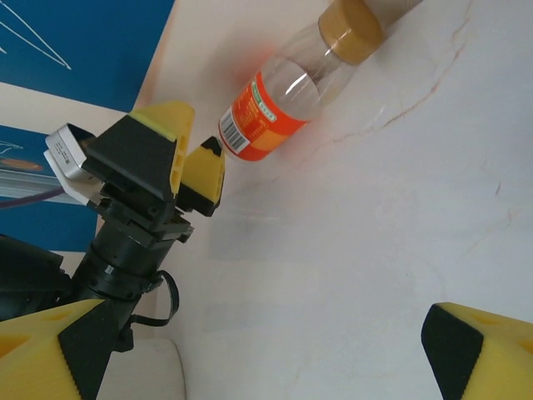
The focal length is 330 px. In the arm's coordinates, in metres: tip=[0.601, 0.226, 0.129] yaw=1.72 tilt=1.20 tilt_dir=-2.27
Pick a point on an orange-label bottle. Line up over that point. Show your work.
Orange-label bottle: pixel (254, 127)
Where the gripper would land: (477, 313)
Offset right in the picture ≈ -0.111 m
Offset up in the picture ≈ 0.132 m
Picture right, in the arm's axes = (cos(yaw), sin(yaw)) = (cos(1.72), sin(1.72)) = (-0.149, 0.989)
Picture up, in the arm's axes = (-sin(yaw), cos(yaw)) = (-0.989, -0.149)
Move = offset right × picture right + offset up × picture up = -0.111 × (-0.149, 0.989) + 0.132 × (-0.989, -0.149) = (-0.114, -0.129) m
Goal = tip + move = (0.601, 0.226) + (-0.114, -0.129) = (0.487, 0.097) m
Distance to move = √((-0.114)² + (-0.129)²) = 0.172 m
Lined up already (within 0.02 m)? 0.172 ≥ 0.02, so no
